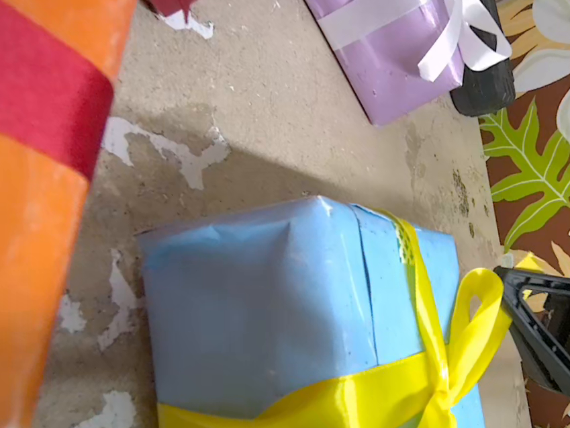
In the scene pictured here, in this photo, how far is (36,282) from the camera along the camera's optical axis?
0.257 ft

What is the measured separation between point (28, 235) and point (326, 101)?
25.8 cm

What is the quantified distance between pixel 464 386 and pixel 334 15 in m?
0.243

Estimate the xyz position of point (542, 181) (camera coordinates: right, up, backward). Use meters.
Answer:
(0.409, 0.052, -0.652)

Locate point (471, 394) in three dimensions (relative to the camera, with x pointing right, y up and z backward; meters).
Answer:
(0.087, -0.080, -0.194)

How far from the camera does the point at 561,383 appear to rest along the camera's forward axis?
219 mm

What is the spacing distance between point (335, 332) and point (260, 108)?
6.30 inches

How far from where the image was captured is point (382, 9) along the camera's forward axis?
302 mm

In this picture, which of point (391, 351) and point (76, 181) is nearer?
point (76, 181)

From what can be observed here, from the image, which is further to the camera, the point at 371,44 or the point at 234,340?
the point at 371,44

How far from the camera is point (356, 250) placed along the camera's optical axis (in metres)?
0.141

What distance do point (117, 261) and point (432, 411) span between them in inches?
4.83

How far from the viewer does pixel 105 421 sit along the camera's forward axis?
6.36 inches

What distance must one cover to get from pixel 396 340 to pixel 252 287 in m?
0.050

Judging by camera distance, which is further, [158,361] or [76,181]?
[158,361]

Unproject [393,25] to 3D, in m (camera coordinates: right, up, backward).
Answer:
(0.074, 0.118, -0.306)

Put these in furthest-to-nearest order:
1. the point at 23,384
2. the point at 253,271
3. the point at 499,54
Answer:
the point at 499,54, the point at 253,271, the point at 23,384

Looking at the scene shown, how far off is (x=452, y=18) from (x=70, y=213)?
0.947ft

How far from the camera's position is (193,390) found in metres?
0.152

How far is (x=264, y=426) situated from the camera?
0.431 feet

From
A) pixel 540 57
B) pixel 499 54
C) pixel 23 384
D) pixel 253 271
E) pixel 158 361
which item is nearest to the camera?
pixel 23 384

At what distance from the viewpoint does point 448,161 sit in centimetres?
50.4

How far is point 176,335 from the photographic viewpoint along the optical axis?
6.18 inches
